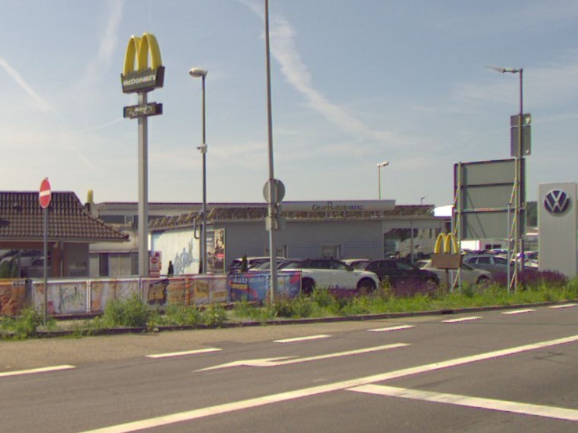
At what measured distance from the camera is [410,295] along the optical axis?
23.5 m

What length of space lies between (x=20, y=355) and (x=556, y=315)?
1296cm

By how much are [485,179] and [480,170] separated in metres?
0.32

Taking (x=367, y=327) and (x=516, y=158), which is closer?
(x=367, y=327)

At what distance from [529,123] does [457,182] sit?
2.69 meters

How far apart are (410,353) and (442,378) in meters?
2.40

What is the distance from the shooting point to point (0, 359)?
35.4 feet

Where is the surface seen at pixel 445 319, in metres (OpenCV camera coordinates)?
(3.37, 2.24, 18.79)

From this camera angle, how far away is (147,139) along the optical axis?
44.2 metres

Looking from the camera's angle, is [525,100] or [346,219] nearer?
[525,100]

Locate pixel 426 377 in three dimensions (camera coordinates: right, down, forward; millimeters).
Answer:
(1557, 1832, 9784)

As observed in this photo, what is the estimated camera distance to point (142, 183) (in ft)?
144

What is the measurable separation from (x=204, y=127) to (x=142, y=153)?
695 inches

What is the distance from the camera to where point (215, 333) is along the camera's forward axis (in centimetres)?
1506

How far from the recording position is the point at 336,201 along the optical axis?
44.6 m

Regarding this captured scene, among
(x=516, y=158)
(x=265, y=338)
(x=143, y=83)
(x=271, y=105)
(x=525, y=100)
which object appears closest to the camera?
(x=265, y=338)

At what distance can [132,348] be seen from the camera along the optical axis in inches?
485

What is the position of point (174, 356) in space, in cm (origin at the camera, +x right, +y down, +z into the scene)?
(-168, 200, 1140)

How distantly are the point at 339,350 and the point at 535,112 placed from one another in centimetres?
1622

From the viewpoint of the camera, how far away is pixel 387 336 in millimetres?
14620

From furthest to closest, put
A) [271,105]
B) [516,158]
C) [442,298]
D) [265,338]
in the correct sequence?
[516,158], [442,298], [271,105], [265,338]

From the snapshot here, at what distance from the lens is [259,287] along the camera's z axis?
27.7 meters
